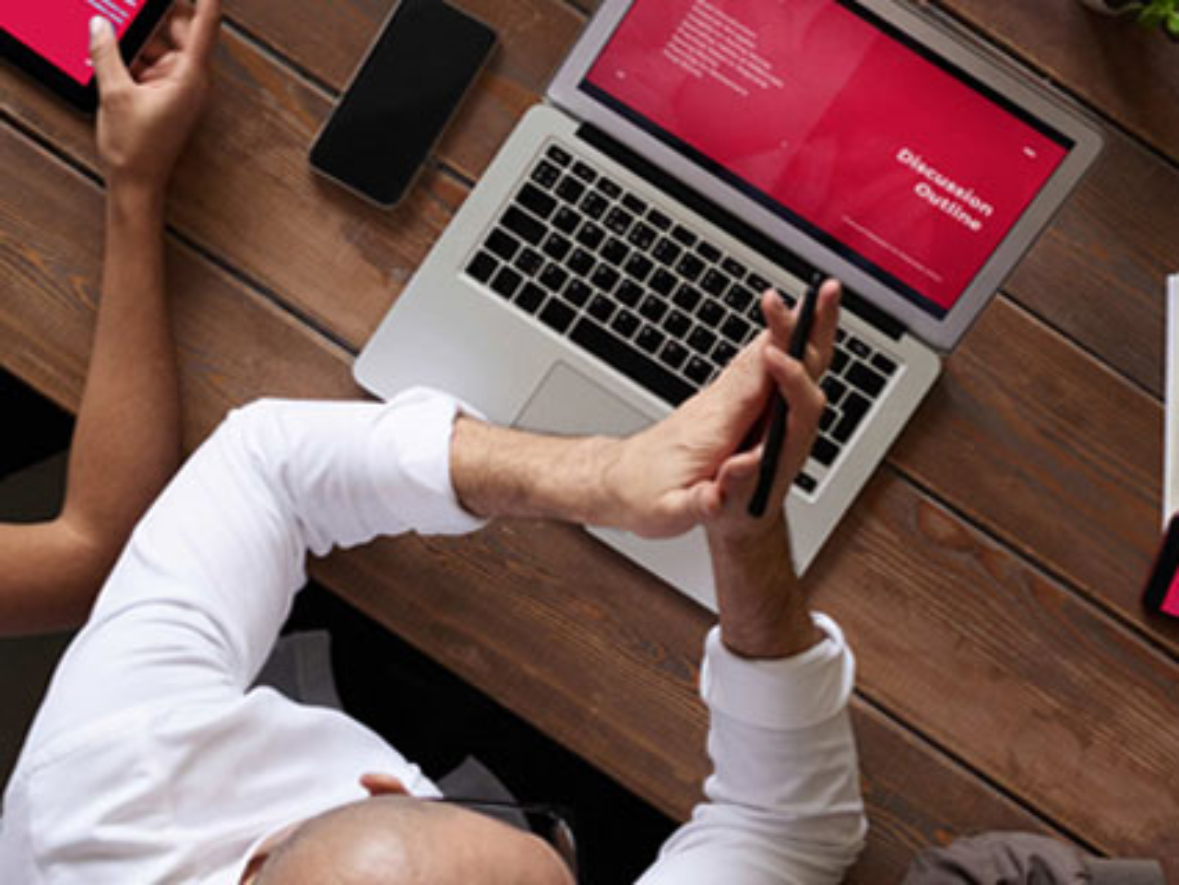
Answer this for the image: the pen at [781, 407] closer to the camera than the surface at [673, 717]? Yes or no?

Yes

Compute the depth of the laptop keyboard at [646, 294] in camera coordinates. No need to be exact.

114 centimeters

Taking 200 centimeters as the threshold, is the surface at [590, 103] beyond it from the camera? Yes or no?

No

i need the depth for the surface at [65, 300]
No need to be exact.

115 centimeters

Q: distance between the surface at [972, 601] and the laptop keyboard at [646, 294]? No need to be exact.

29 centimeters

